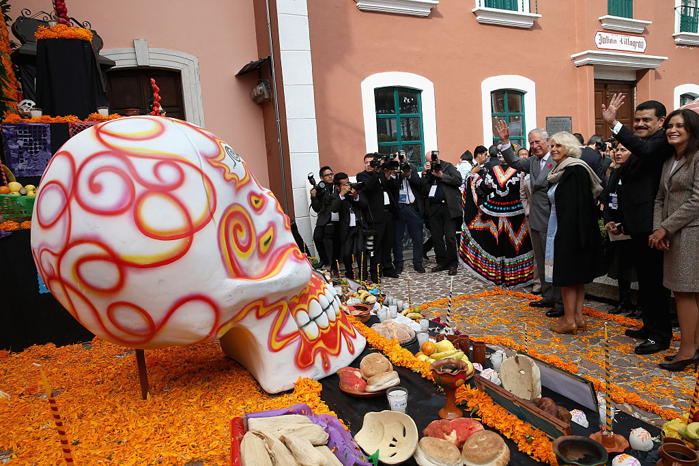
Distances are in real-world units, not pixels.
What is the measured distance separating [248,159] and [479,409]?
21.1 ft

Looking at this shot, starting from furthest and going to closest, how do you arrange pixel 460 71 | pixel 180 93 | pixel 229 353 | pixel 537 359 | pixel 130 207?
pixel 460 71 > pixel 180 93 > pixel 229 353 > pixel 537 359 > pixel 130 207

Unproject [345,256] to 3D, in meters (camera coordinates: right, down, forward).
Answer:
(-0.07, 0.34, 6.62)

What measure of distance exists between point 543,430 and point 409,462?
0.60 m

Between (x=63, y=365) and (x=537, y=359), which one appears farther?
(x=63, y=365)

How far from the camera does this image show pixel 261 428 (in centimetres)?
205

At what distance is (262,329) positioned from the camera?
8.63ft

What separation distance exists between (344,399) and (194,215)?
1347mm

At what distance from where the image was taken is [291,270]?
8.63ft

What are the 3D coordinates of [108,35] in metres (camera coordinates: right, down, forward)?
(-3.58, -2.94, 6.72)

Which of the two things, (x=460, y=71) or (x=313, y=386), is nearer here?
(x=313, y=386)

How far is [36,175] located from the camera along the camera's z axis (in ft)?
15.1

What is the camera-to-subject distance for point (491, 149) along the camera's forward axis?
7207mm

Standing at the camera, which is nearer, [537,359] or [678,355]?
[537,359]

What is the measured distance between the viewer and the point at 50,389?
1420 millimetres

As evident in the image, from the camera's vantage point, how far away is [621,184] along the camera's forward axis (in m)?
3.82

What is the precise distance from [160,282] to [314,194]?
15.7 ft

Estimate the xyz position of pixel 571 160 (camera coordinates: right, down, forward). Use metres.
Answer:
(1.96, -0.64, 4.00)

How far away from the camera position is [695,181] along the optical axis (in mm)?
3062

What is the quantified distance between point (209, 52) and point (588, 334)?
679 cm

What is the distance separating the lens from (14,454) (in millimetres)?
2250

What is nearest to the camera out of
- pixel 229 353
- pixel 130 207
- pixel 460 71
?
pixel 130 207

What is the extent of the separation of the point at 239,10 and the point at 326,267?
4.56 metres
